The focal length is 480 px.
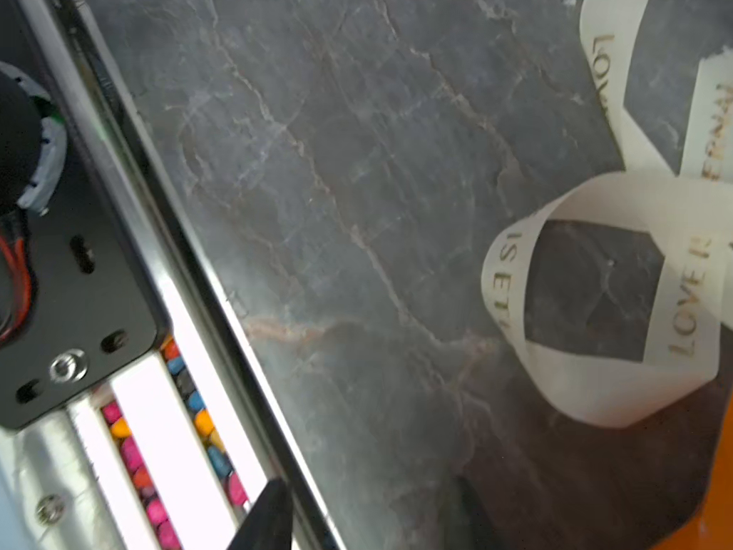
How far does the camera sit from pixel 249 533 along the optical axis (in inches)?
3.12

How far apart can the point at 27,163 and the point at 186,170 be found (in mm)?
56

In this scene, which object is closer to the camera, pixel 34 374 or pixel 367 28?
pixel 34 374

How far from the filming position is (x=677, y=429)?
0.198 meters

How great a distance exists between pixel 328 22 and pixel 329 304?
11.7cm

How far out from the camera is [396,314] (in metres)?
0.200

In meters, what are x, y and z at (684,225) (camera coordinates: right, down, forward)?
(0.135, -0.020, 0.204)

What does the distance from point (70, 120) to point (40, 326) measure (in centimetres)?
7.9

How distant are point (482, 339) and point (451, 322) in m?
0.014

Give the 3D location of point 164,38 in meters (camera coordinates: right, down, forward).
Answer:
(-0.090, -0.099, 0.206)

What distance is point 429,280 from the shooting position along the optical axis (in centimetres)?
20.1

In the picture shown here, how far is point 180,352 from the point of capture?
0.199 metres

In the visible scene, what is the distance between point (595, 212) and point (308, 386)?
0.138 m

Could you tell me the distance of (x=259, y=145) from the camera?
204 millimetres

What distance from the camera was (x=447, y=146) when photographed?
204 mm

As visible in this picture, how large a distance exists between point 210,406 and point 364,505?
7.1 cm

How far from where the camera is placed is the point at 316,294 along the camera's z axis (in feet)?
0.656

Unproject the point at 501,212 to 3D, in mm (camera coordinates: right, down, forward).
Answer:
(58, -25, 203)

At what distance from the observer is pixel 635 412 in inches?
7.80
